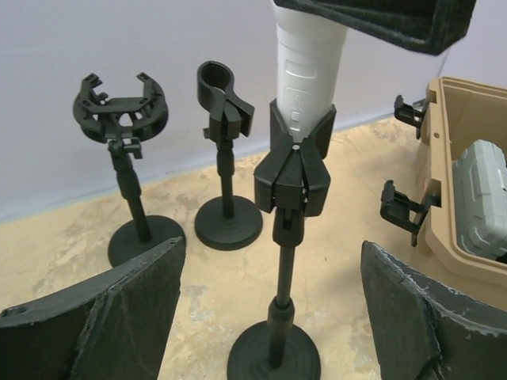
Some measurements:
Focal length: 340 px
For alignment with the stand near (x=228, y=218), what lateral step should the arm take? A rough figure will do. Left 9 cm
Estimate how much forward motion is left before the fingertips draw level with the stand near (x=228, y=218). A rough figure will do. 25 cm
